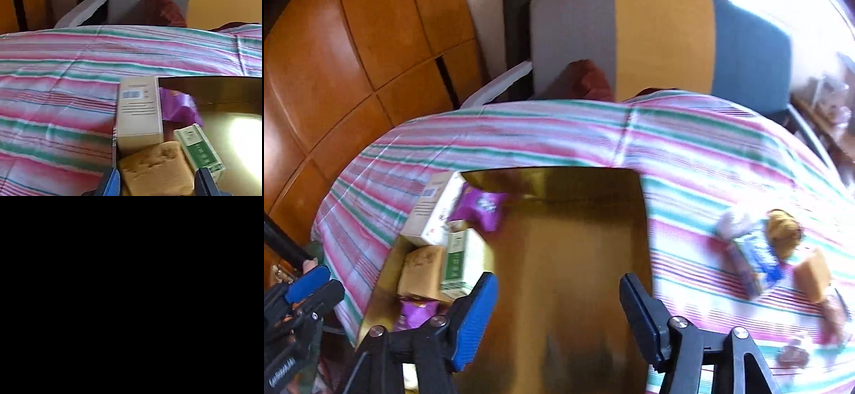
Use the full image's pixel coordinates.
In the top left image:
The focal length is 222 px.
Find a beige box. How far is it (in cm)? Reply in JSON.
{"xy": [140, 111], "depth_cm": 25.3}
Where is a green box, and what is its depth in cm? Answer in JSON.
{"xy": [199, 151], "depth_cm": 23.9}
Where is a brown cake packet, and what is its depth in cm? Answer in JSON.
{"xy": [158, 172], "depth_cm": 21.8}
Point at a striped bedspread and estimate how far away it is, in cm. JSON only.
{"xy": [17, 97], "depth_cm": 34.9}
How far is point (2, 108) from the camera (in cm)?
32.7
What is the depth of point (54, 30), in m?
0.54
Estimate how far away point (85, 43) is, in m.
0.49
